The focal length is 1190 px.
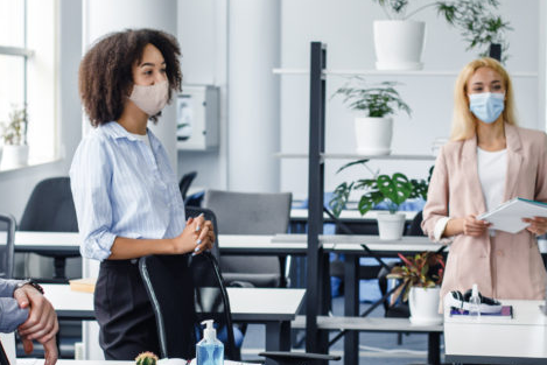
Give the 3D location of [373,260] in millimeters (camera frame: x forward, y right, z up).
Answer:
(8787, 741, -577)

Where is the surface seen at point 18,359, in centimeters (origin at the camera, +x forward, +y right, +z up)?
(358, -77, -53)

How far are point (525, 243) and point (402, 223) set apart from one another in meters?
1.02

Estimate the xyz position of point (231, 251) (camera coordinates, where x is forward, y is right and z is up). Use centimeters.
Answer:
(629, -22, -36)

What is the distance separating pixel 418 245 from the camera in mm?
5445

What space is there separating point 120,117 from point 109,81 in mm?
117

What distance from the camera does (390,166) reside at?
1044 cm

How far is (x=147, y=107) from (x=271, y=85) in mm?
7172

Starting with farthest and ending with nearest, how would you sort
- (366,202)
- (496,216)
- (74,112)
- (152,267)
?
(74,112)
(366,202)
(496,216)
(152,267)

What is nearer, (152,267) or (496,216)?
(152,267)

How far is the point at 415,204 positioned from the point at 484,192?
14.7 ft

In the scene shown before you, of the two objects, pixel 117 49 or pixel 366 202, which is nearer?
pixel 117 49

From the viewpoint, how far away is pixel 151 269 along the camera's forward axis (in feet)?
11.0

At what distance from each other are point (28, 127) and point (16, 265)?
166 cm

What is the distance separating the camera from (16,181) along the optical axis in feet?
27.9

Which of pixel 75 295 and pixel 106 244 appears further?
pixel 75 295

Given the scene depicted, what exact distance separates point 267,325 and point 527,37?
21.4ft

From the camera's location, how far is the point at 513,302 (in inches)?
179

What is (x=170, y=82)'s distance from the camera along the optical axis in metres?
3.80

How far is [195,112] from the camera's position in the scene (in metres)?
10.6

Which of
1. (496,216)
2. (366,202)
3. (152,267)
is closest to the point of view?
(152,267)

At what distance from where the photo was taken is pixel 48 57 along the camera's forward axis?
9.43 meters

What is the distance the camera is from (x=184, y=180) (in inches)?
339
